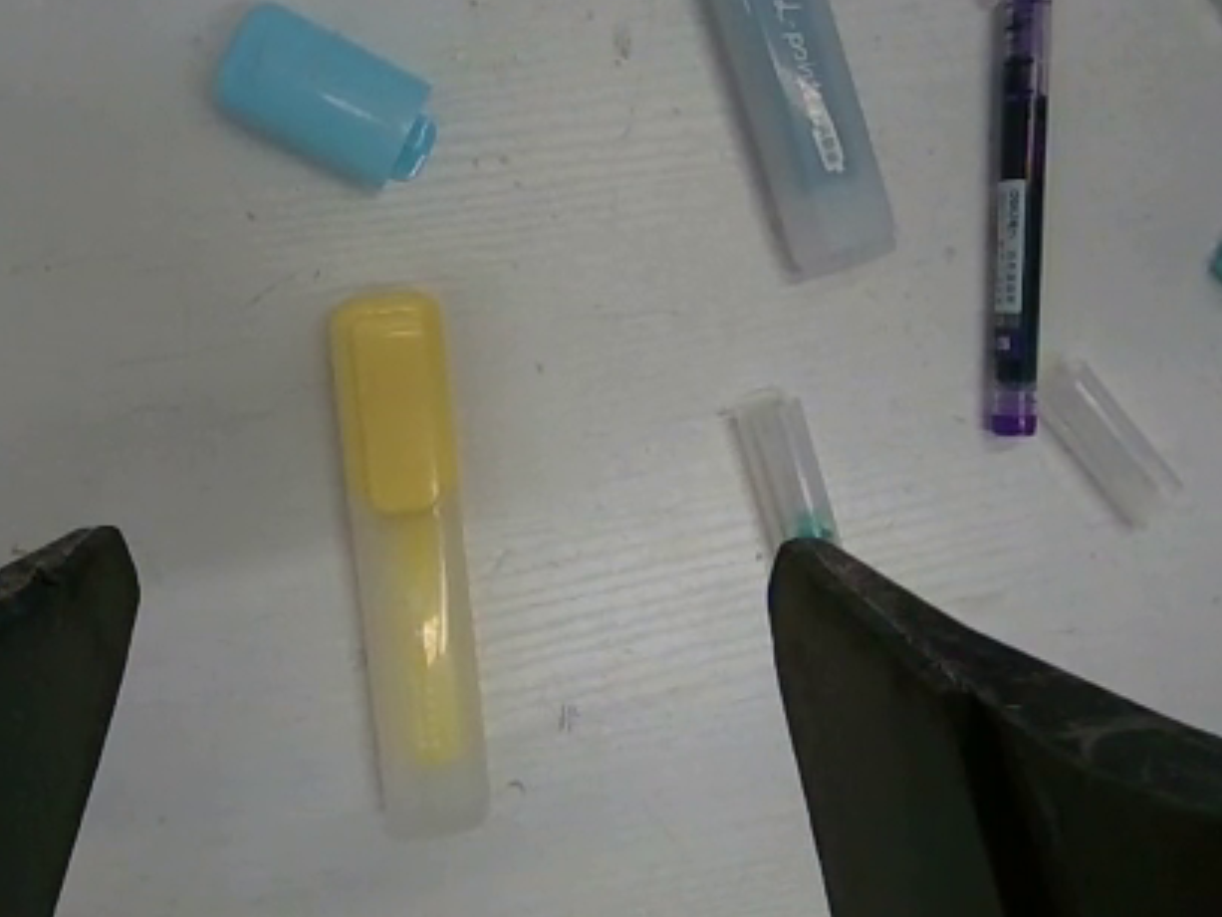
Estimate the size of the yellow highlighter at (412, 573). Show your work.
Actual span ≈ 12.1 cm
Edge pixels: (381, 294), (442, 832)
Apparent span = √((442 - 381)² + (832 - 294)²) = 541 px
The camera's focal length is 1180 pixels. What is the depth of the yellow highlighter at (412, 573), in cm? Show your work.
Depth = focal length × actual span / apparent span = 1180 × 12.1 / 541 = 26.4 cm
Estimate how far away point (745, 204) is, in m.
0.262
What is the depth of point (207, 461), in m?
0.254
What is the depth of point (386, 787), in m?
0.261
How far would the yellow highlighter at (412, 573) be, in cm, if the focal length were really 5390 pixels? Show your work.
Depth = focal length × actual span / apparent span = 5390 × 12.1 / 541 = 120.6 cm
